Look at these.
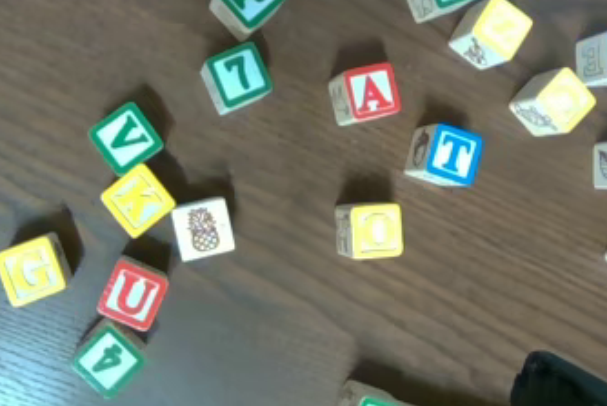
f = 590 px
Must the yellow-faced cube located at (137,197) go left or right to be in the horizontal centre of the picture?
right

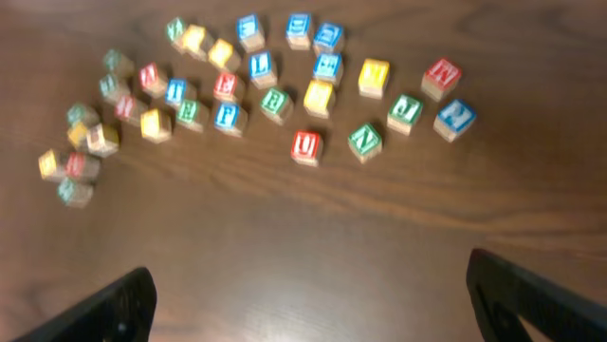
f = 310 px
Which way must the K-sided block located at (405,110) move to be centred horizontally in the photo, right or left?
left

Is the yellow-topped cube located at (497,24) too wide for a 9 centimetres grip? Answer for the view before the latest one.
no

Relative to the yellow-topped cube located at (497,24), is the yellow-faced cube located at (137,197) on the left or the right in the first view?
left

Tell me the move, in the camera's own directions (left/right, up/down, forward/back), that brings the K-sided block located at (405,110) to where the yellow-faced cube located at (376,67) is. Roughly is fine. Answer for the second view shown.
left: 3 centimetres, then up: 6 centimetres, then forward: 2 centimetres

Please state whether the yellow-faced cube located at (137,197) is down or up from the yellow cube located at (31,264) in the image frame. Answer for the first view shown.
up

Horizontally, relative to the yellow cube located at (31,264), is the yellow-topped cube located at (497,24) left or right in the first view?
right

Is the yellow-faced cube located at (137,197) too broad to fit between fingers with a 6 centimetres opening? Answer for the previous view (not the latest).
no

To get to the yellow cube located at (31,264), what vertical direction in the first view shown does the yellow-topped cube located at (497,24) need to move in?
down

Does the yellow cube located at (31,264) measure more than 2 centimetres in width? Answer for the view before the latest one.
yes

